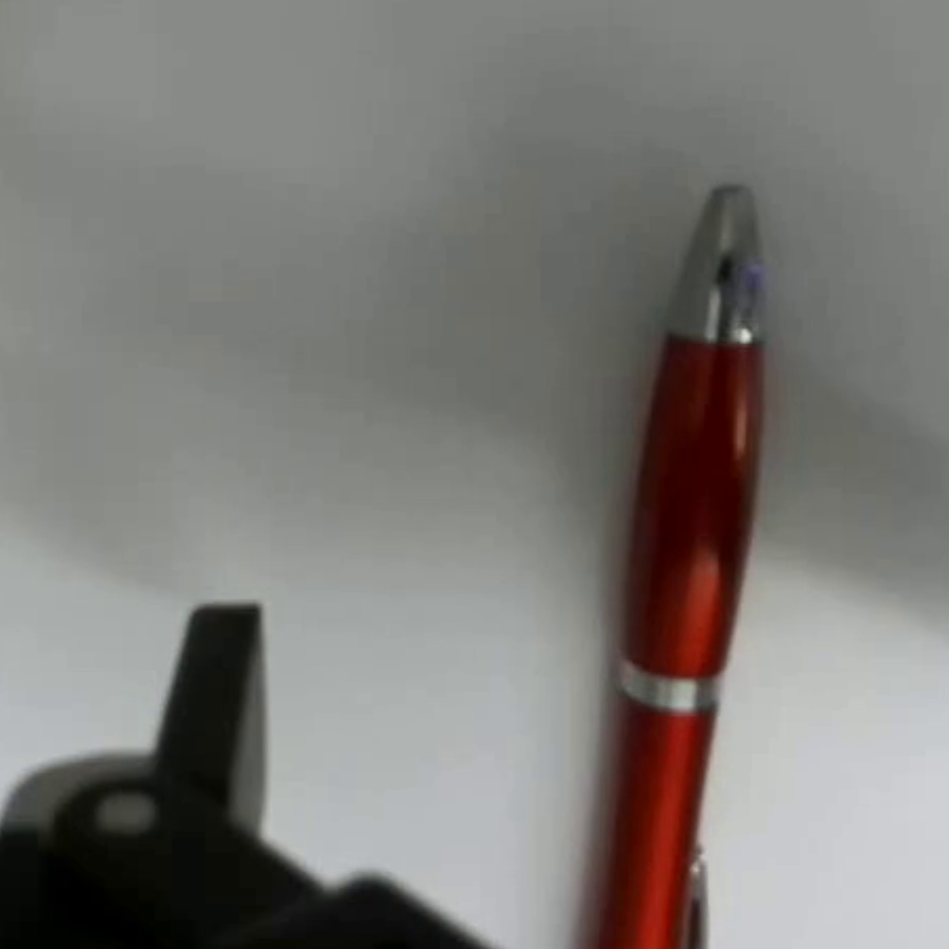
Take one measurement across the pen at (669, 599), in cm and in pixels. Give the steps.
Physical size ≈ 1.3 cm
Edge pixels: (622, 594), (738, 608)
Size in pixels = √((738 − 622)² + (608 − 594)²) = 117 px
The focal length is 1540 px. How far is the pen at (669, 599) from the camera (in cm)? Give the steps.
Depth = focal length × physical size ÷ size in pixels = 1540 × 1.3 ÷ 117 = 17.1 cm
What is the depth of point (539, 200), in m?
0.17
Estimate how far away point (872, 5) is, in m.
0.16
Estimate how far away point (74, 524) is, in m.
0.18
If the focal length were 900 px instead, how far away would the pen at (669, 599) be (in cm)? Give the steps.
Depth = focal length × physical size ÷ size in pixels = 900 × 1.3 ÷ 117 = 10.0 cm
